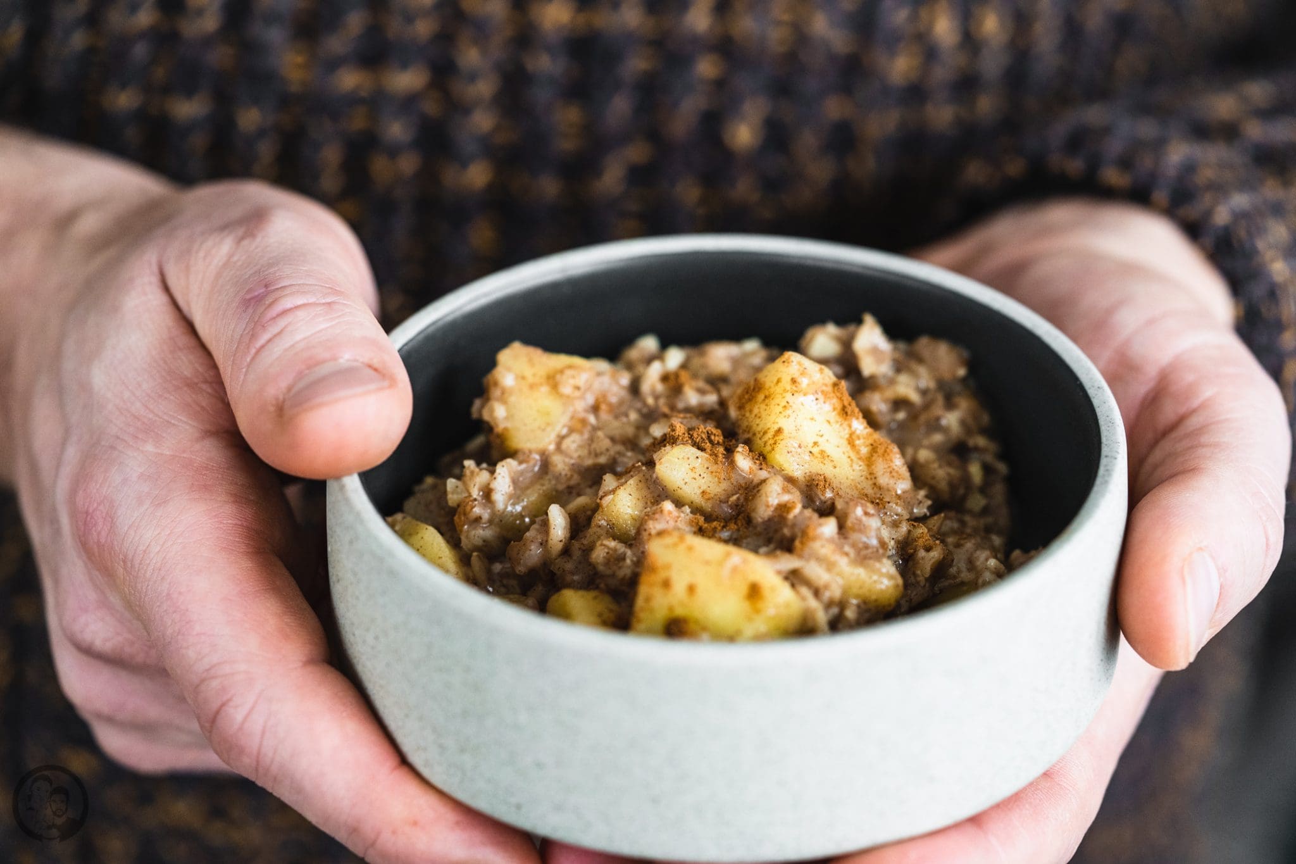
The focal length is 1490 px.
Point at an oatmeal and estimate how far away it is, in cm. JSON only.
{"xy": [722, 486], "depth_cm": 26.1}
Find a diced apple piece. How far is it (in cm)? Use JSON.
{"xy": [712, 592], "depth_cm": 23.1}
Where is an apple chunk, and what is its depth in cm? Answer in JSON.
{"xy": [818, 432], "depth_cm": 27.0}
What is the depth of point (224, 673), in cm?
25.6
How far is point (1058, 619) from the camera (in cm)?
23.0
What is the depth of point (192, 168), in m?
0.41
